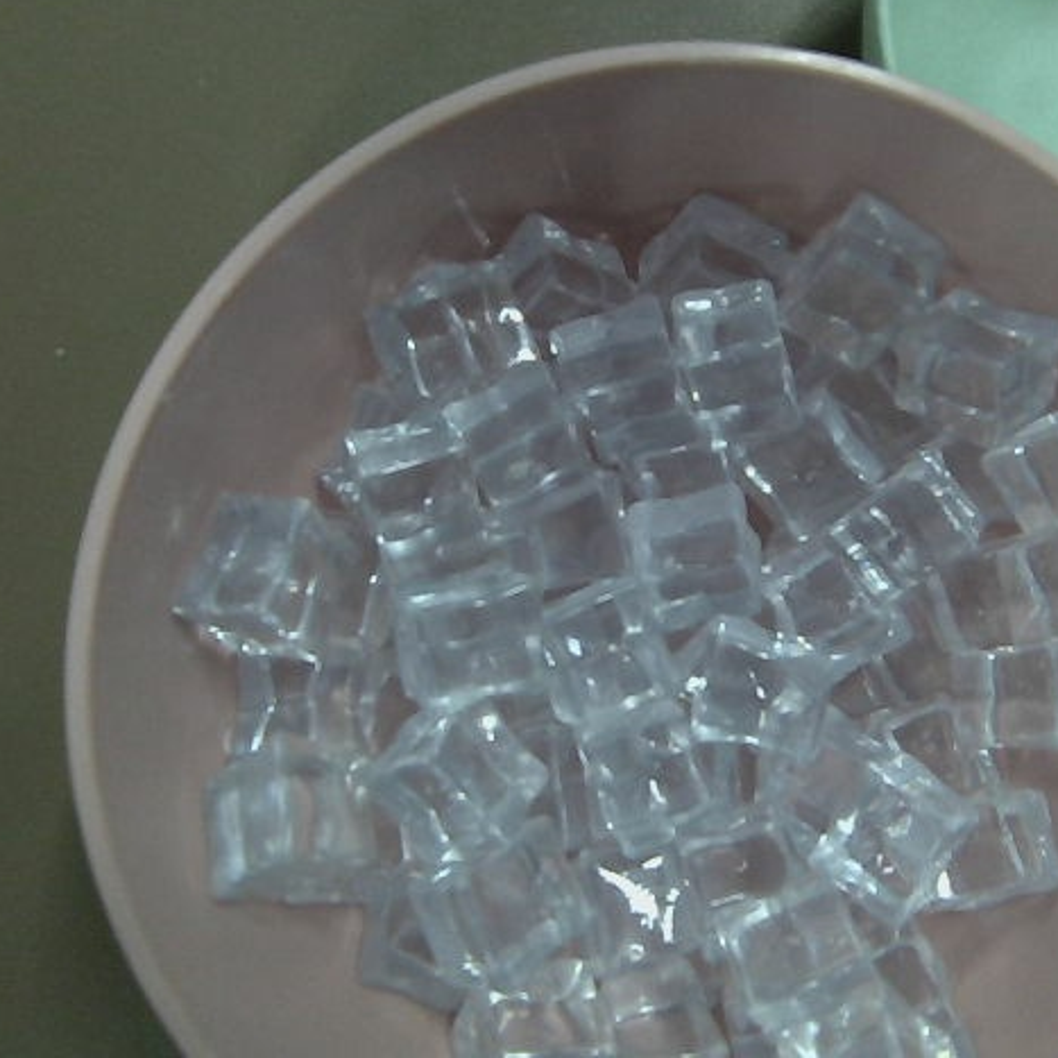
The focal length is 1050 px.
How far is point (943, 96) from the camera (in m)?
0.167
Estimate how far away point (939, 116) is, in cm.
16.9
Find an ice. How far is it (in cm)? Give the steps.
Position in the image: (975, 361)
Opposite edges: (898, 341), (1051, 392)
Apparent size = √((1051 - 898)² + (392 - 341)²) = 161 px
Actual size ≈ 3.1 cm
Distance from the camera = focal length · actual size / apparent size = 1050 · 3.1 / 161 = 20.2 cm
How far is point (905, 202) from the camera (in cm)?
19.3
